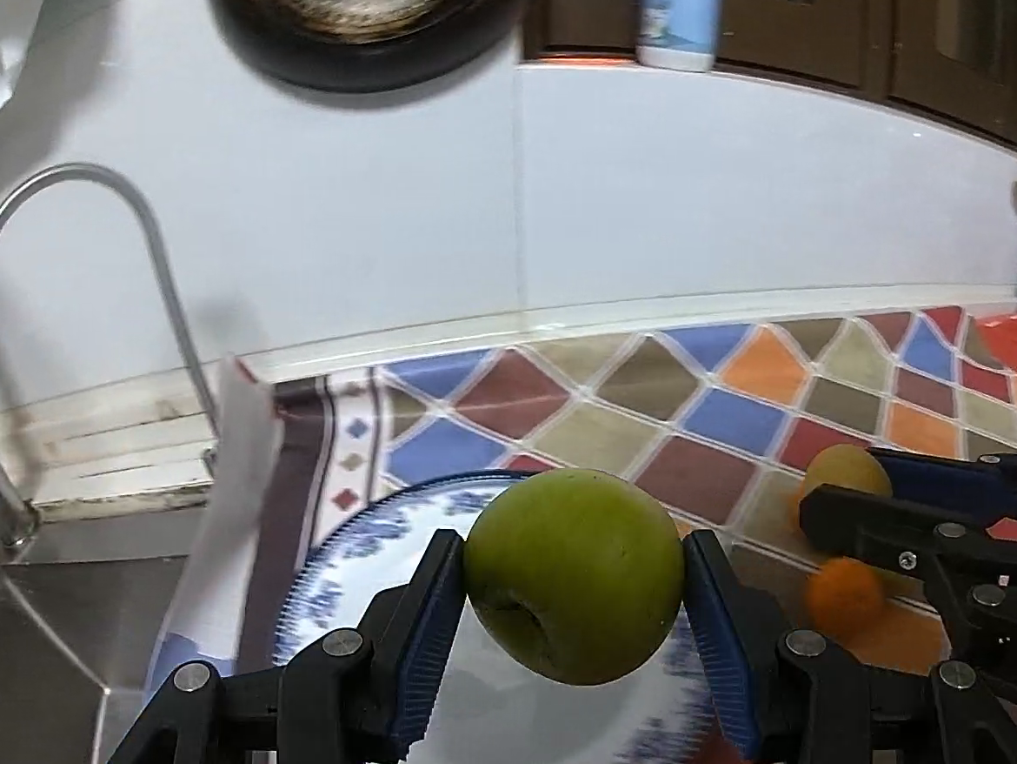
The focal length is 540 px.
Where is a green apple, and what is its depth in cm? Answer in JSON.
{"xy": [571, 561], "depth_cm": 9.7}
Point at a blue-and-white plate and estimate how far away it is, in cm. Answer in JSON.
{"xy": [523, 762], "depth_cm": 18.7}
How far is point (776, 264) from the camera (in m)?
0.448
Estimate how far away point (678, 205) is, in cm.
39.3
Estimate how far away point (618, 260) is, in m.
0.407
